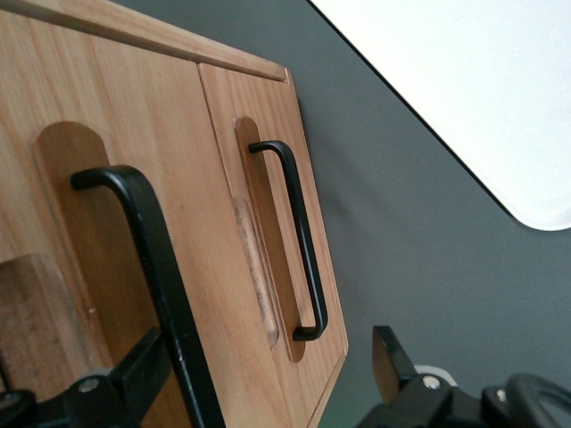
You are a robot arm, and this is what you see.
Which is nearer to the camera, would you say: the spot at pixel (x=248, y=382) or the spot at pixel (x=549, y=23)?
The spot at pixel (x=248, y=382).

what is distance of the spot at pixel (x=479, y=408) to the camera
91 mm.

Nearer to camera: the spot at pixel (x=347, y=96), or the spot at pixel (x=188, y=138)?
The spot at pixel (x=188, y=138).

